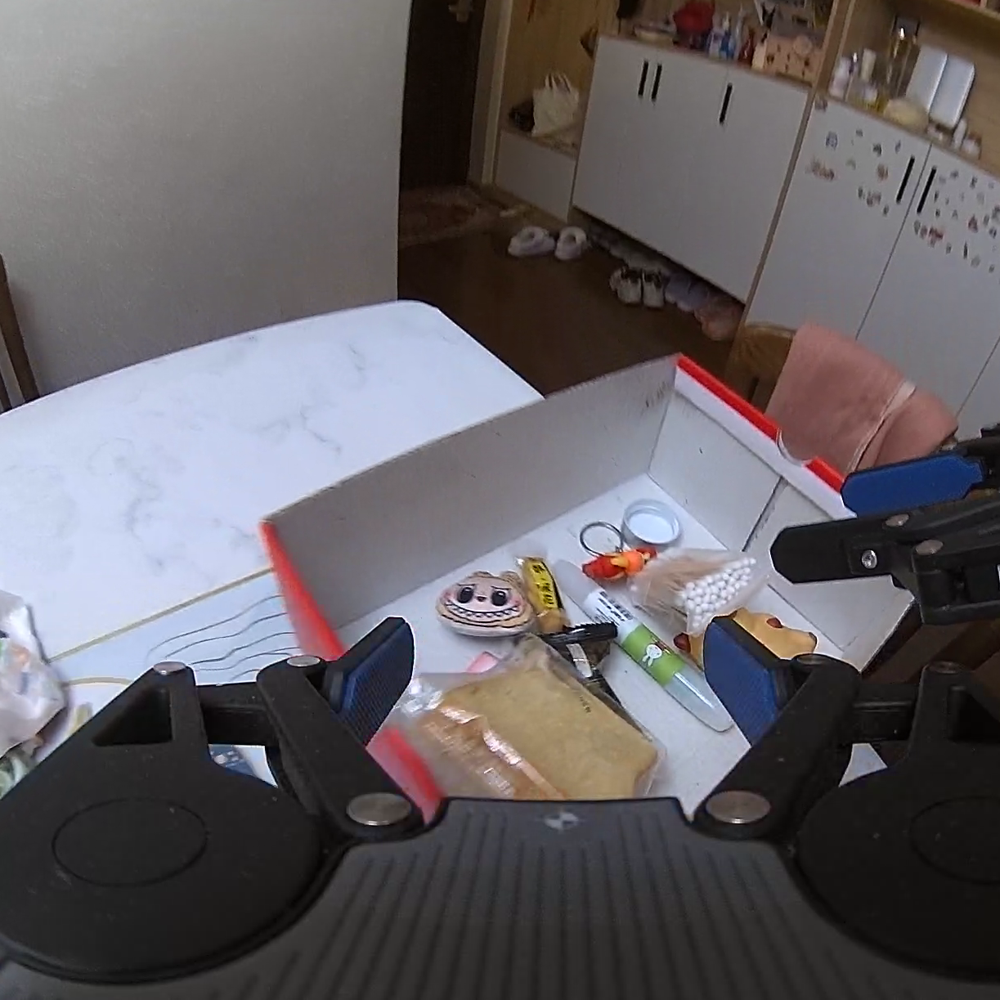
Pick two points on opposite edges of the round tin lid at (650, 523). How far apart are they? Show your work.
Real size ≈ 4.2 cm
Endpoints: (622, 519), (682, 528)
Size in pixels = √((682 − 622)² + (528 − 519)²) = 61 px
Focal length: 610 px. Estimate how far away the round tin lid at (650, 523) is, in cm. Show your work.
Distance = focal length × real size / size in pixels = 610 × 4.2 / 61 = 42.0 cm
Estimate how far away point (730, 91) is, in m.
1.656
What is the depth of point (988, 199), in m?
1.187
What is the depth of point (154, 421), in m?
0.425
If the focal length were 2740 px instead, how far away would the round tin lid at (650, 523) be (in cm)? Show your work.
Distance = focal length × real size / size in pixels = 2740 × 4.2 / 61 = 188.7 cm
